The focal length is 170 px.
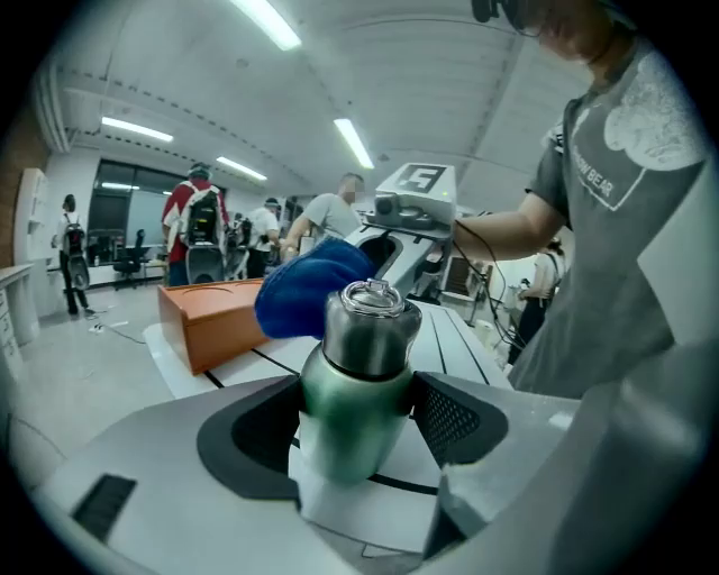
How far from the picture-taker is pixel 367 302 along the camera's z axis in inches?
2.83

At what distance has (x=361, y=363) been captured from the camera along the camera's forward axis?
0.222 feet

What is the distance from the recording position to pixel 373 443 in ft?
0.230

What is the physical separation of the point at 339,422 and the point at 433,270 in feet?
0.592

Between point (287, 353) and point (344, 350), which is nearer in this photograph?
point (344, 350)

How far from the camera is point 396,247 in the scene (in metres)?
0.160

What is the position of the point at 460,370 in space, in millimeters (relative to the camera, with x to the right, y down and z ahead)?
(181, 143, 258)

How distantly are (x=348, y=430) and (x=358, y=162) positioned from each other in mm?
3979

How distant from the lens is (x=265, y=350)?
9.29 inches

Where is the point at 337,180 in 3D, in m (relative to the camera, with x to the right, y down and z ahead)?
(-0.532, -2.851, 3.956)

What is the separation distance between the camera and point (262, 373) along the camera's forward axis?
188 millimetres

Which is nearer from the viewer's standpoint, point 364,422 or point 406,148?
point 364,422

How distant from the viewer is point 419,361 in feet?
0.918

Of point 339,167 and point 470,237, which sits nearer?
point 470,237

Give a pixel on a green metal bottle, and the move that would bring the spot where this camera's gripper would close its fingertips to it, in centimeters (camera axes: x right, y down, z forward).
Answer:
(357, 382), offset (-0.8, -1.3, -4.2)

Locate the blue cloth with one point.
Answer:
(306, 295)

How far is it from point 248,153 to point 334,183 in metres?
2.266

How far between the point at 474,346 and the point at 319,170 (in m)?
4.485

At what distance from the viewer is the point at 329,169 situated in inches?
133.92
